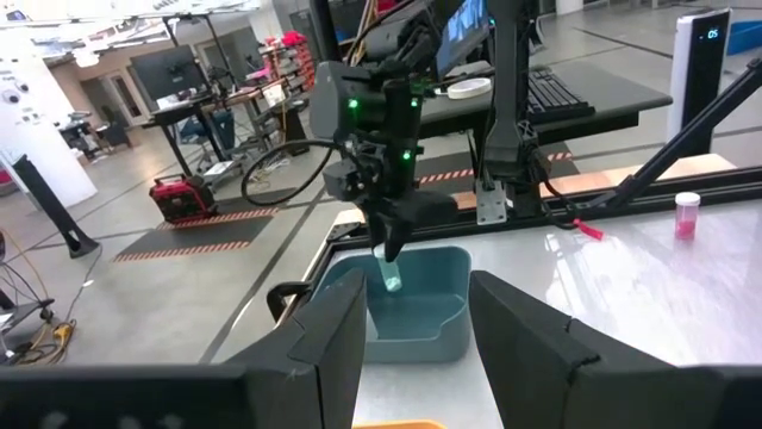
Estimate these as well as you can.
fingertips to the held bottle at (391, 277) under 20 cm? Reply YES or NO. Answer: NO
